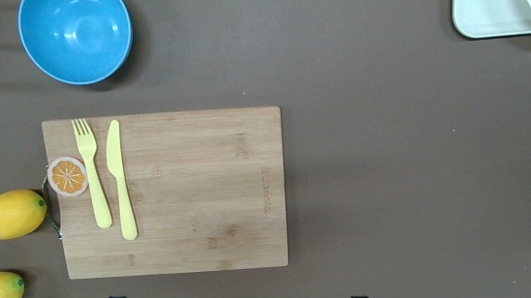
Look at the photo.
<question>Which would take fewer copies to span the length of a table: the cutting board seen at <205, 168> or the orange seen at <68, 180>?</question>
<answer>The cutting board</answer>
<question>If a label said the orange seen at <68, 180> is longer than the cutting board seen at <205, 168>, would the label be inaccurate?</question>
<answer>Yes</answer>
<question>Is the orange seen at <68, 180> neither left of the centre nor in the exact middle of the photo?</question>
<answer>No</answer>
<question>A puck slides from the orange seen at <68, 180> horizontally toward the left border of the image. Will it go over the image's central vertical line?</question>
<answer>No</answer>
